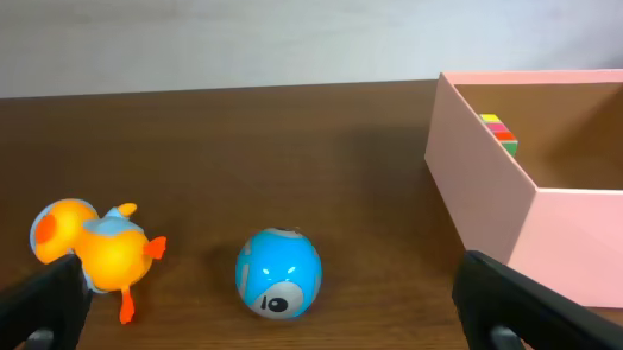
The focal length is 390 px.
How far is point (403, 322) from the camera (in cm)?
26.2
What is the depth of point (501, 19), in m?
0.570
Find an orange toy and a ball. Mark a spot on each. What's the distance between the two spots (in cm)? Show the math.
Orange toy: pixel (111, 245), depth ≈ 27.1 cm
Ball: pixel (277, 261), depth ≈ 24.4 cm
Gap in the image plane ≈ 11.7 cm
Depth gap = 27.1 − 24.4 = 2.7 cm
Total distance = √(gap in the image plane² + depth gap²) = √(11.7² + 2.7²) = 12.0 cm
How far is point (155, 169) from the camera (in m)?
0.437
